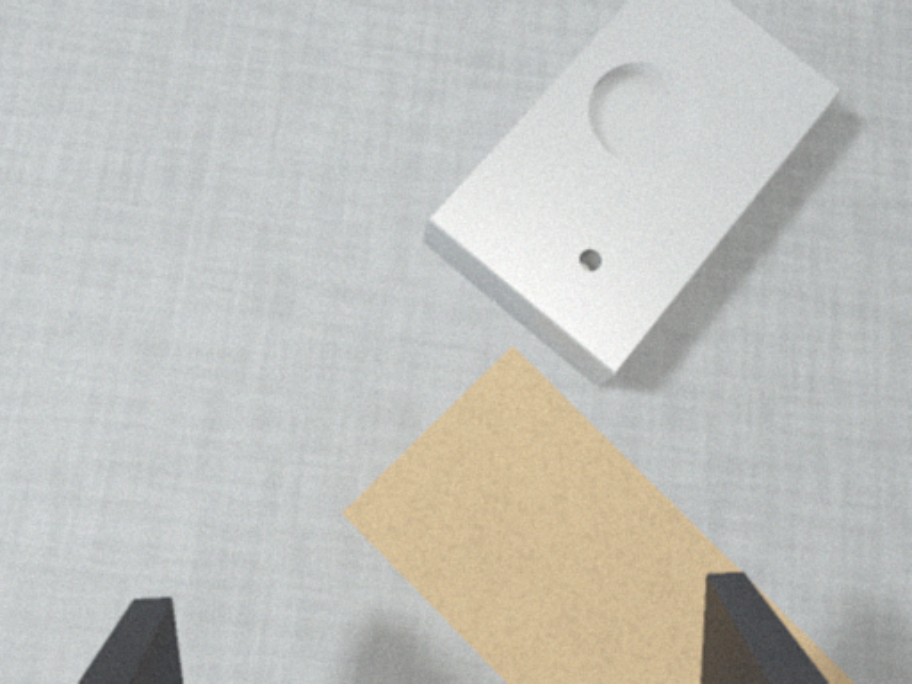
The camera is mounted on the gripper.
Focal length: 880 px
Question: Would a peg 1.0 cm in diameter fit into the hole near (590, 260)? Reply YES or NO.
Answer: NO

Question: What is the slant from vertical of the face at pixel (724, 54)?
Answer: 90°

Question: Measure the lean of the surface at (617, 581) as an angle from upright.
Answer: 79°

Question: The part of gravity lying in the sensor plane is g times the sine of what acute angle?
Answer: 14°

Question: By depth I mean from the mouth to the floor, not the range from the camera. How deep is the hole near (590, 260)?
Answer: 1.0 cm

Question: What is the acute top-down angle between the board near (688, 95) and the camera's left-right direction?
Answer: 50°

